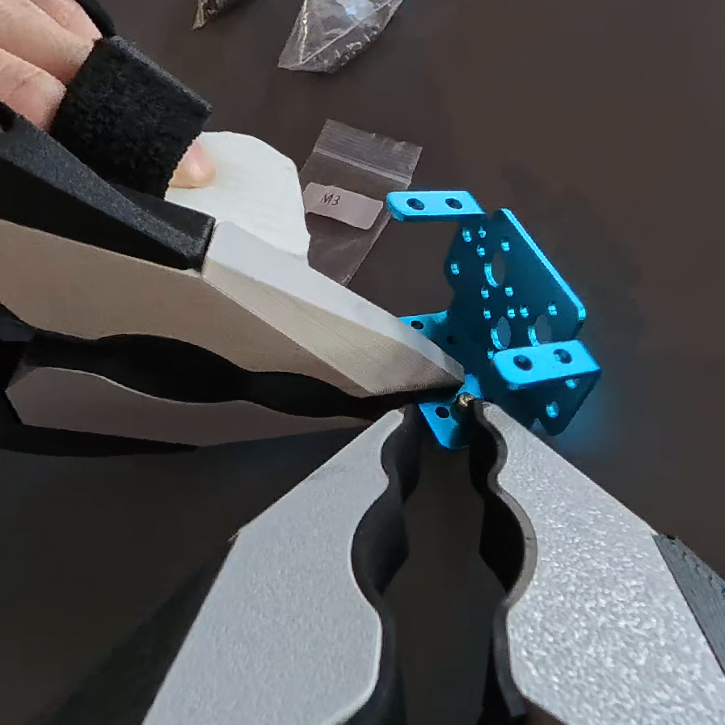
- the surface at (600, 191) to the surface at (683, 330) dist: 0.047 meters
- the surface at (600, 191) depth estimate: 0.176 meters
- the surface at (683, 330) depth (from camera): 0.149 meters
